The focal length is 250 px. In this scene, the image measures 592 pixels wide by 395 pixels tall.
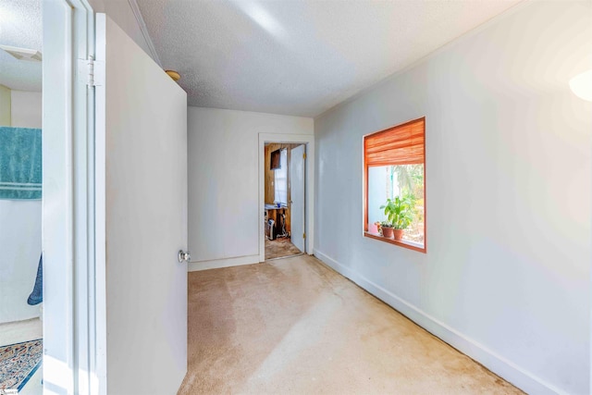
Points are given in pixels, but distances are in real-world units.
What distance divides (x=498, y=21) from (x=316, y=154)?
9.04 ft

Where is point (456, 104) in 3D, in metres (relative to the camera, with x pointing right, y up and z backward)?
(1.20, 0.70, -1.90)

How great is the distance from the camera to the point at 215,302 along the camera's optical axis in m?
2.67

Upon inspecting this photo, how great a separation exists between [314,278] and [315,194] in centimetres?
142

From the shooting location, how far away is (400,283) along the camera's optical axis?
8.04 ft

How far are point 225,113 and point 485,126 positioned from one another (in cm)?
316

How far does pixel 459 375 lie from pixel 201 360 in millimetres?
1725

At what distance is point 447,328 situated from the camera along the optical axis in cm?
198

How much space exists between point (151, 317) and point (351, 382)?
1.25 meters

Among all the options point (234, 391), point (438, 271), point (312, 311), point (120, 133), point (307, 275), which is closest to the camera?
point (120, 133)

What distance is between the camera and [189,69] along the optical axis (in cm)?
240

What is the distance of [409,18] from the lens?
5.33 feet

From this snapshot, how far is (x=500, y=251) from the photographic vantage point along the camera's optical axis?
5.41ft

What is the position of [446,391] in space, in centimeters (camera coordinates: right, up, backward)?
(90, -116, -152)

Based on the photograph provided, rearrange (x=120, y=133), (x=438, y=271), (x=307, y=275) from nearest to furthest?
(x=120, y=133), (x=438, y=271), (x=307, y=275)

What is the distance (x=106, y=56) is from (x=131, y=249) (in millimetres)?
720

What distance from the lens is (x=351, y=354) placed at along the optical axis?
185 centimetres

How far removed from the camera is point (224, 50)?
80.7 inches

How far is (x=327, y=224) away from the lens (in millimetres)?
3846

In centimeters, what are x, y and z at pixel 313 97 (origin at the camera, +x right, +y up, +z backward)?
(21, 124, -315)

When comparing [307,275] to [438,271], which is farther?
[307,275]

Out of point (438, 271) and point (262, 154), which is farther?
point (262, 154)
